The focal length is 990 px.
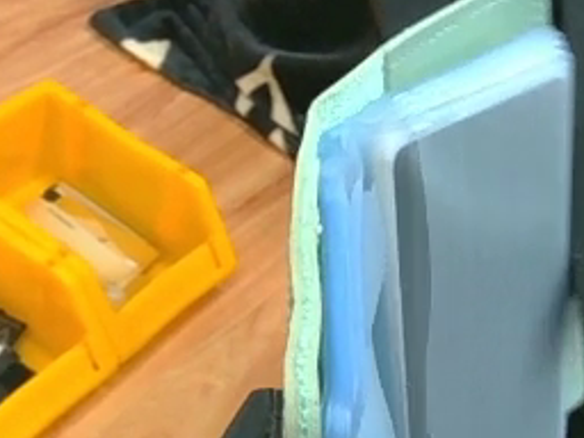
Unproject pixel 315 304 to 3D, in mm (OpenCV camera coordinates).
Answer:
(3, 10, 118)

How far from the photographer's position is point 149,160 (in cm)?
66.6

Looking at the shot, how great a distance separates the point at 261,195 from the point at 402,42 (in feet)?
1.989

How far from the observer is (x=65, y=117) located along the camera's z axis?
693 millimetres

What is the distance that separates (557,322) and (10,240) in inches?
17.25

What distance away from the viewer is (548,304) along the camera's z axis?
206mm

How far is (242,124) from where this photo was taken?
2.742 ft

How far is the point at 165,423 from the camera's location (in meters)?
0.611

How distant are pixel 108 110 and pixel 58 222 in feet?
0.478

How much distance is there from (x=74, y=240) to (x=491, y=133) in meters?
0.541

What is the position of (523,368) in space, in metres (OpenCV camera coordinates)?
(0.049, 0.032, 0.206)

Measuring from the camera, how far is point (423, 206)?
17.0cm

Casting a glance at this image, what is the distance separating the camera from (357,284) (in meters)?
0.128

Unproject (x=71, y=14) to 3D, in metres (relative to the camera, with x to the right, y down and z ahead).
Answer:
(-0.192, -0.177, 0.891)

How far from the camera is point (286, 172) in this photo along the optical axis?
0.806 m

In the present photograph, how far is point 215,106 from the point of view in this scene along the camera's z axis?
84.5cm
